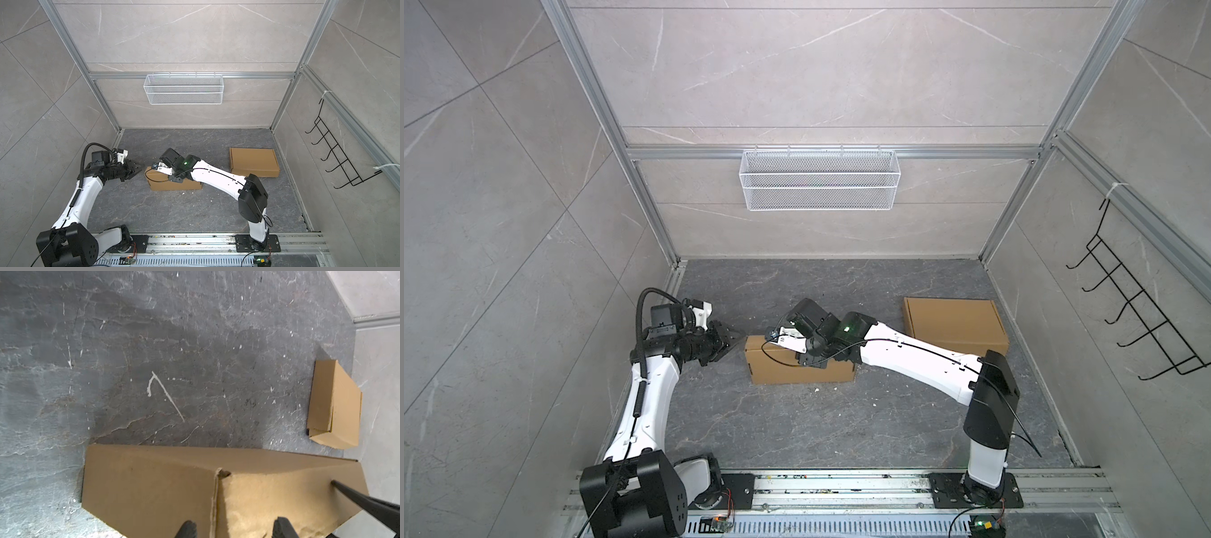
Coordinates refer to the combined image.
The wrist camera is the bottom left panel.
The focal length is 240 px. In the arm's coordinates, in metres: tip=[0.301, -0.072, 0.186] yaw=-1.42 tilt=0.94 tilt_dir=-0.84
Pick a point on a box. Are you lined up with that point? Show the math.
Box: pixel (153, 491)
Going straight down, the gripper lands at: (79, 458)
Offset right in the picture ~ 0.009 m
Offset up in the picture ~ -0.003 m
Picture right, in the arm's axes = (cos(yaw), sin(yaw)) = (cos(-1.42), sin(-1.42)) = (0.150, -0.989)
Picture up, in the arm's axes = (-sin(yaw), cos(yaw)) = (0.989, 0.150)
Move = offset right * picture right + offset up * picture up = 0.009 * (0.150, -0.989) + (-0.003) * (0.989, 0.150) = (-0.002, -0.009) m
Target = tip + move = (0.301, -0.072) + (-0.002, -0.009) = (0.299, -0.081) m
Distance to move = sqrt((-0.002)**2 + (-0.009)**2) = 0.009 m
Lined up (within 0.02 m)? 0.009 < 0.02, so yes
